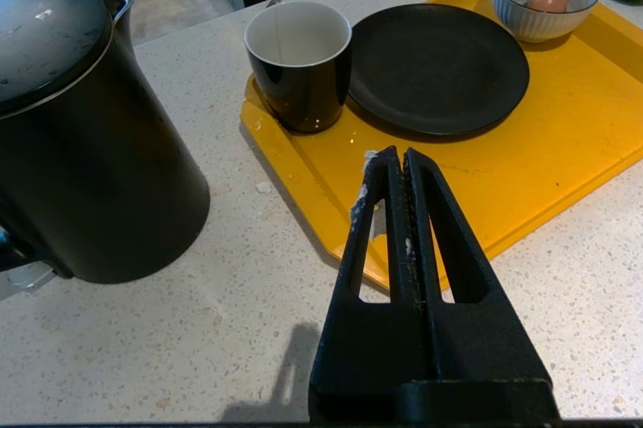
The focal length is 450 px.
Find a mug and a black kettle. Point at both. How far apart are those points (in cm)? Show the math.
Mug: at (298, 34), depth: about 42.0 cm
Black kettle: at (45, 132), depth: about 23.3 cm
Offset in the image plane: about 15.5 cm
Depth offset = 42.0 - 23.3 = 18.7 cm
Total distance = sqrt(offset in the image plane^2 + depth offset^2) = sqrt(15.5^2 + 18.7^2) = 24.3 cm
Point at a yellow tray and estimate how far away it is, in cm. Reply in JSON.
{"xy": [610, 103], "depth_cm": 47.4}
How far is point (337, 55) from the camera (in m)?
0.36
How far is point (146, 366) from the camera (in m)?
0.32
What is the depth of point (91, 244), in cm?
30.8
